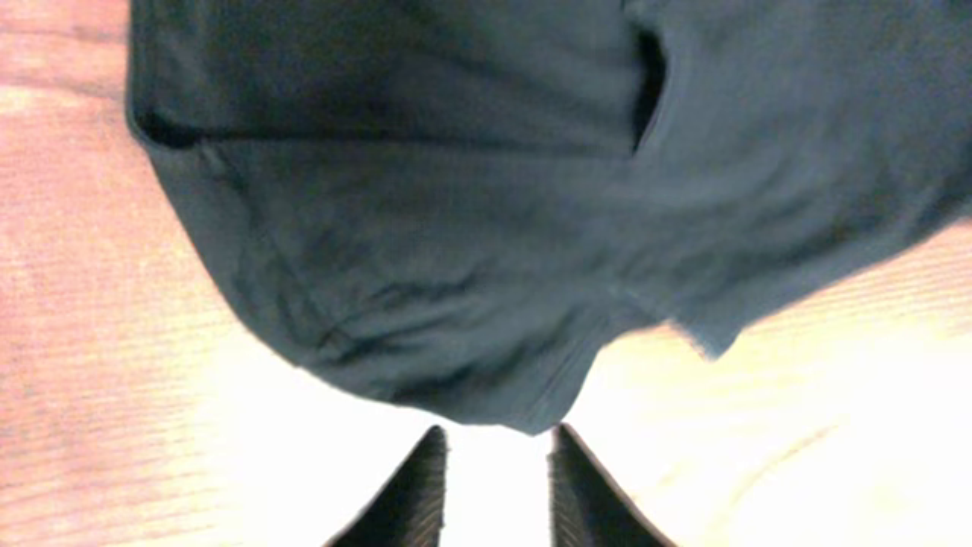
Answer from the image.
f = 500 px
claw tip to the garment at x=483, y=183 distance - 12.3 cm
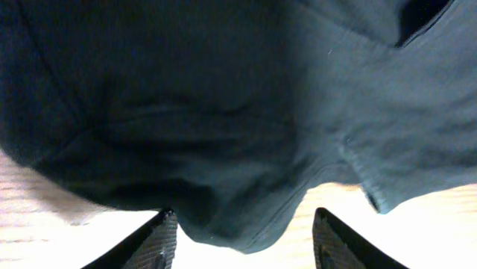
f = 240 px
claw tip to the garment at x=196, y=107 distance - 4.8 cm
